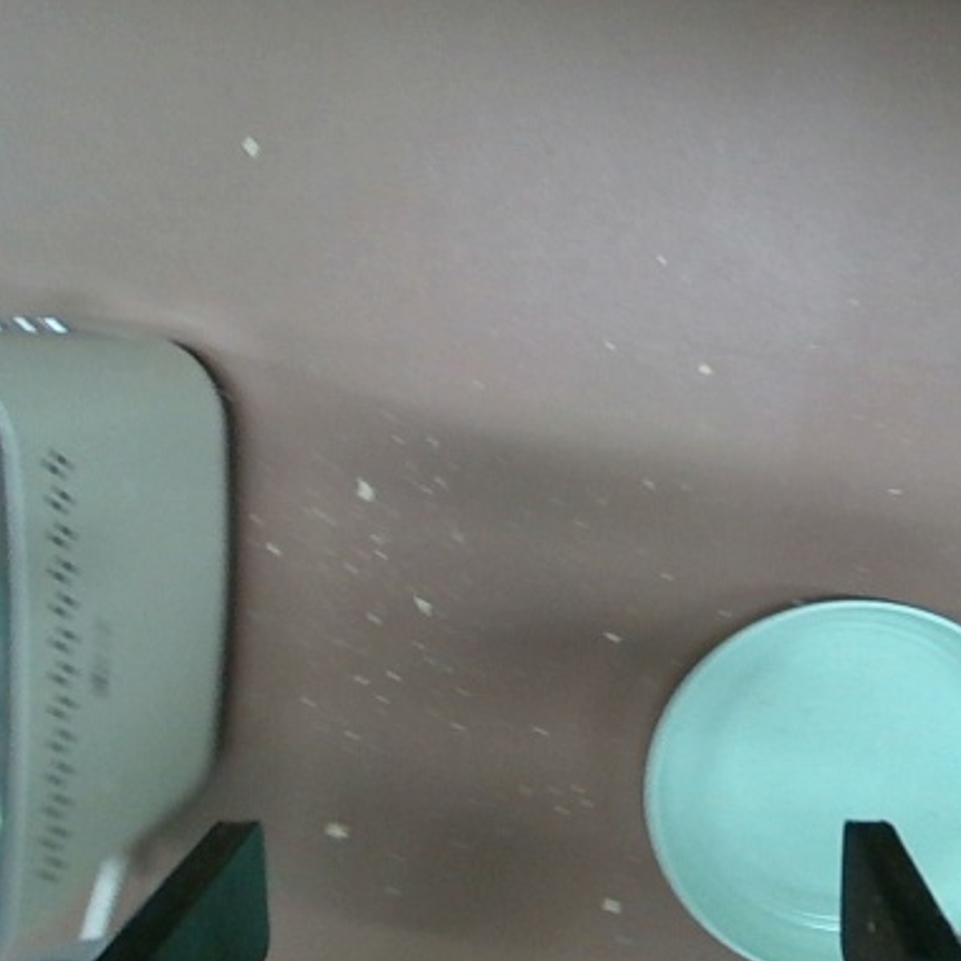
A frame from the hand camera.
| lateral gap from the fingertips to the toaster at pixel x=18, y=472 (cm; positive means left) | 19.4 |
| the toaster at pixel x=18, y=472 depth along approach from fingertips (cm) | 17.1 |
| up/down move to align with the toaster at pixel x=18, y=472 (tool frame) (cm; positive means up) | 4.7 |
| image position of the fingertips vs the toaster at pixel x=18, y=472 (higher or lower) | lower |
